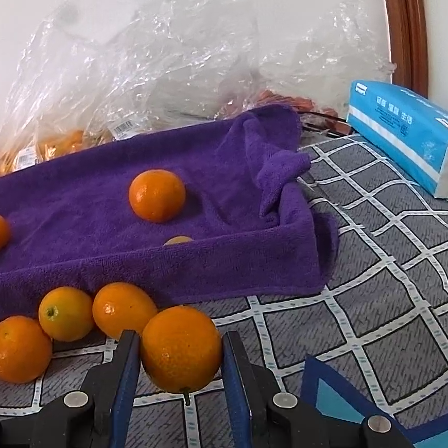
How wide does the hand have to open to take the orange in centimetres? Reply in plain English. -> My estimate is 2.9 centimetres.
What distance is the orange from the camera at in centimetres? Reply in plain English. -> 10.4 centimetres from the camera.
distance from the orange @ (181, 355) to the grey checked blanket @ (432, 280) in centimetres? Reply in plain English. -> Estimated: 15.2 centimetres.
